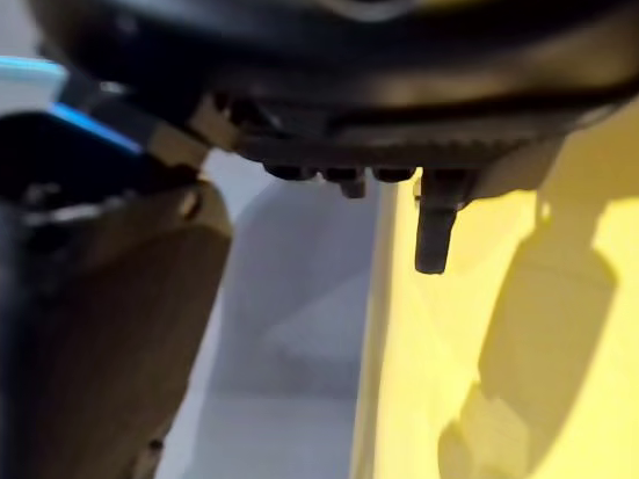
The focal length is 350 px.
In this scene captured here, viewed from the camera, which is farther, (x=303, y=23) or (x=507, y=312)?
(x=507, y=312)

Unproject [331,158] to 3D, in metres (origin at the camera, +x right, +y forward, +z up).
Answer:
(0.002, 0.065, 0.015)

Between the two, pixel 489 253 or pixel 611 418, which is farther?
pixel 489 253

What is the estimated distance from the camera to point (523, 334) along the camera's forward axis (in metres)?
0.115

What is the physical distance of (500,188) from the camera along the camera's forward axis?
0.393 ft

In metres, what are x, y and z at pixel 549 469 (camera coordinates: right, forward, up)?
(0.068, 0.100, -0.068)

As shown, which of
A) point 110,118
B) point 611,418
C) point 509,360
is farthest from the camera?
point 509,360

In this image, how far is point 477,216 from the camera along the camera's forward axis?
14.0cm

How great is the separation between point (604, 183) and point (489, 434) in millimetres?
94

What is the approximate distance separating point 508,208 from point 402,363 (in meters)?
0.116

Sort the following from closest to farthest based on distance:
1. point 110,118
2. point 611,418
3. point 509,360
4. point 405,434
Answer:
point 110,118 → point 611,418 → point 509,360 → point 405,434

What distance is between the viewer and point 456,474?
0.142 m

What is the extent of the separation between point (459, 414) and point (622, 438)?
70mm

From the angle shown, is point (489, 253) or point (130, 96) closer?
point (130, 96)

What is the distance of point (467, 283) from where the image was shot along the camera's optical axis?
14.6 cm

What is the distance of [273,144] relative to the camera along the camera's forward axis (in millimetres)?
62

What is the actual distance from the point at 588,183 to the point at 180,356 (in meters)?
0.116

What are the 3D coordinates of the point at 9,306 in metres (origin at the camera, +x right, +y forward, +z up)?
(-0.035, 0.042, -0.008)

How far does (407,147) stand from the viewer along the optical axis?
6.2 centimetres

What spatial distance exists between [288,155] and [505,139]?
0.038 m

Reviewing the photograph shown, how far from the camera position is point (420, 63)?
0.048 meters

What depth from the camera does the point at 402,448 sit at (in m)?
0.190

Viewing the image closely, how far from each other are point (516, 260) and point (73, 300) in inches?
4.90
